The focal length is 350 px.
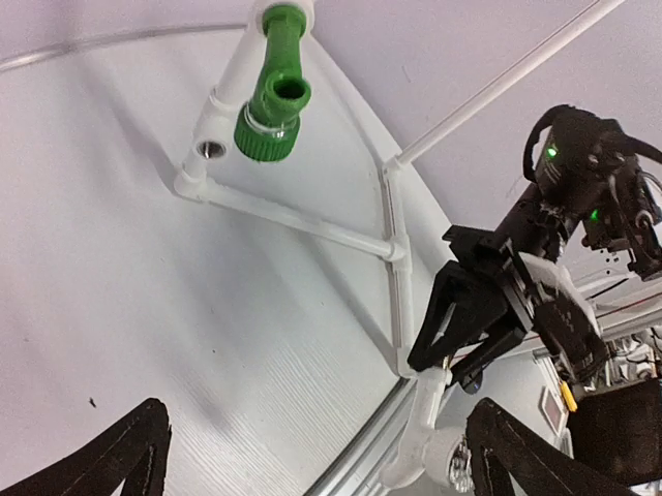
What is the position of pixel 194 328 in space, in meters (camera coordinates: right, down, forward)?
(-0.144, 0.098, 0.374)

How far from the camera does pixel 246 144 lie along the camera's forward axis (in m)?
0.199

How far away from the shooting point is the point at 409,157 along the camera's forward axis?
0.632 meters

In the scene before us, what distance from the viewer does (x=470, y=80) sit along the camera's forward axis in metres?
0.624

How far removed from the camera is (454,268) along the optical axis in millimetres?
240

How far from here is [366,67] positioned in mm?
750

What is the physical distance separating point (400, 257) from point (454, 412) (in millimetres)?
292

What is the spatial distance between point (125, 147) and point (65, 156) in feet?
0.272

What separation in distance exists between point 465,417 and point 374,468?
0.745 ft

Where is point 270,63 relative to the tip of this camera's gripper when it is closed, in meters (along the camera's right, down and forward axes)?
(-0.026, -0.139, 0.063)

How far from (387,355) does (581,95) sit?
1.933 feet

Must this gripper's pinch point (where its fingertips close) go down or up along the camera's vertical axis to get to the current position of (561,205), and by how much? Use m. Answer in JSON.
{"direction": "up", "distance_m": 0.079}

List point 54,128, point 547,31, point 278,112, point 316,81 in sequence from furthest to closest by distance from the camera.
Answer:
point 316,81 → point 547,31 → point 54,128 → point 278,112

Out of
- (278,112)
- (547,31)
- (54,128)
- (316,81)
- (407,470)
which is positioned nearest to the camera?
(278,112)

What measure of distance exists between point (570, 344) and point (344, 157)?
1.733 feet

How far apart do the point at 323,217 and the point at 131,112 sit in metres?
0.330

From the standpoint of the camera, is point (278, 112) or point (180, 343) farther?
point (180, 343)

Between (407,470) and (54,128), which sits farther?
(54,128)

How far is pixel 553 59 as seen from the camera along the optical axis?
0.499 m

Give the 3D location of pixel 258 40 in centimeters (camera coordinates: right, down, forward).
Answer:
(-5.0, -15.8, 24.3)

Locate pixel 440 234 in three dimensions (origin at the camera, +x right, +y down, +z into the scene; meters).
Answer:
(0.249, -0.016, 0.716)

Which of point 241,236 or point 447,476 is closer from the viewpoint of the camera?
point 447,476

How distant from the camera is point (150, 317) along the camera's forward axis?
34.9 cm

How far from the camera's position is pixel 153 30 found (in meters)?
0.510

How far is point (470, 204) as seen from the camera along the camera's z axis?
0.741m

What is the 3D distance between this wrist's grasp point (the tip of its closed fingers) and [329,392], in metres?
0.373

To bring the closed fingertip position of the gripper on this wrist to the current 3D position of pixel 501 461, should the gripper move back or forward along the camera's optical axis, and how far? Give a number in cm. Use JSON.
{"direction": "back", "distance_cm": 2.0}
